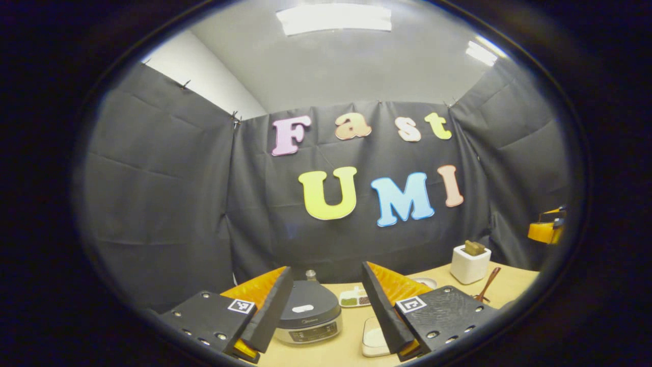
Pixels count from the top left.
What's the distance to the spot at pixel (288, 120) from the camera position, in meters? 1.179 m
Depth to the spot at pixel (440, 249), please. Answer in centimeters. 77.8 cm
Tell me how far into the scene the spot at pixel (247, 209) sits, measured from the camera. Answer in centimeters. 97.7 cm
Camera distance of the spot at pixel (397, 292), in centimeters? 8.4 cm
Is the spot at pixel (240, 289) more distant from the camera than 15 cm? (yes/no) no
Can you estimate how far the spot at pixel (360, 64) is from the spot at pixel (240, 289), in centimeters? 268.4 cm
